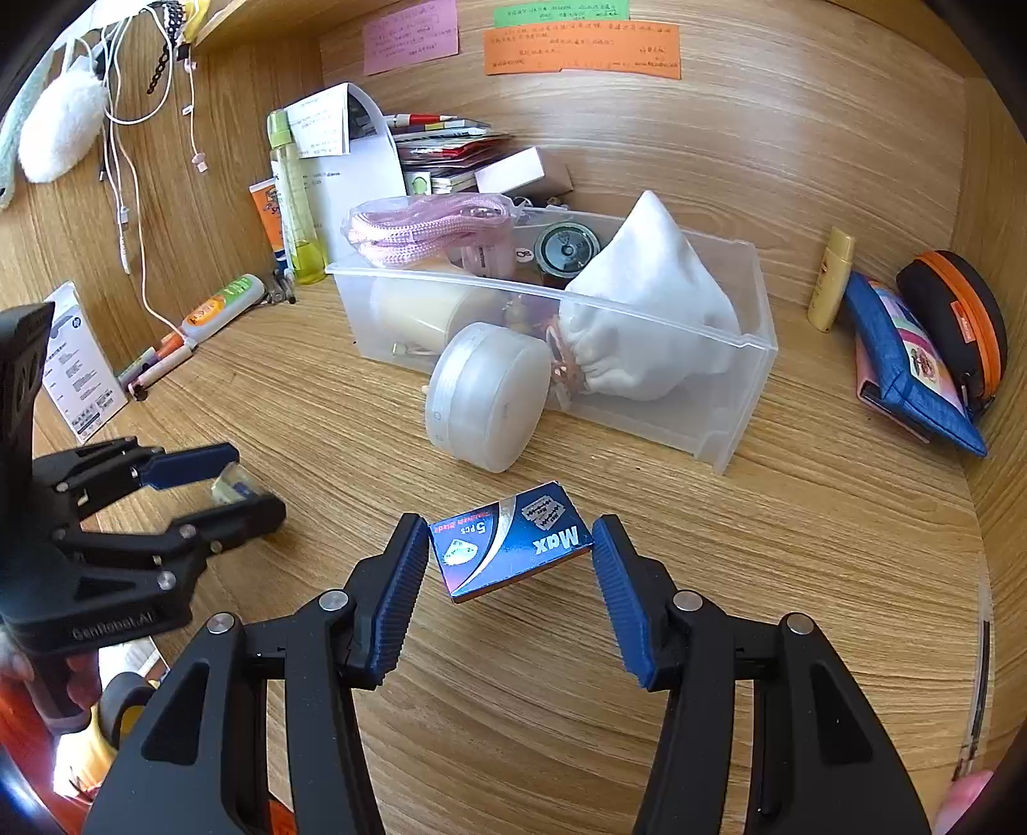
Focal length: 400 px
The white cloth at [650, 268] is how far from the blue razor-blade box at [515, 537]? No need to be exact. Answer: 0.14 meters
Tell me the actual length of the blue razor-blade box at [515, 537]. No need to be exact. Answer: 0.05 meters
